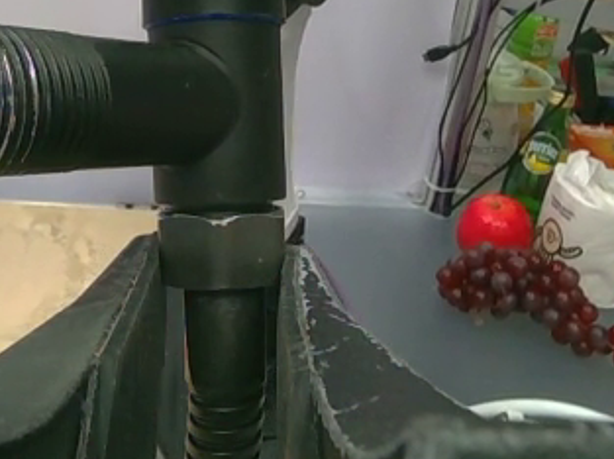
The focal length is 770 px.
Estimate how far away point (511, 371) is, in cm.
67.4
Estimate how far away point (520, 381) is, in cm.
66.4
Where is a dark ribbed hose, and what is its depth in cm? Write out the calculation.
Position in the image: (222, 320)
Endpoints: (187, 440), (259, 445)
Size in the image = √((259 − 187)² + (445 − 440)²) = 72 px
Actual size ≈ 1.3 cm
Depth = focal length × actual size ÷ size in the image = 770 × 1.3 ÷ 72 = 13.9 cm
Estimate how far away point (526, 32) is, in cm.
102.9
